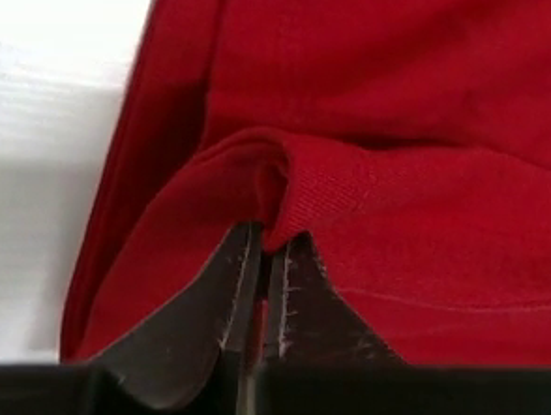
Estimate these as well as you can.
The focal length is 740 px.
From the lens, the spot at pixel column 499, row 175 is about 24 centimetres away.
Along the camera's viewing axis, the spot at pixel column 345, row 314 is 10 centimetres out.
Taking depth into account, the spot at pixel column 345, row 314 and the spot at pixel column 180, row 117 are 10 centimetres apart.
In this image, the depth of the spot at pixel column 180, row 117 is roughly 19 centimetres.
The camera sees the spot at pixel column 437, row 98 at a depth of 22 centimetres.
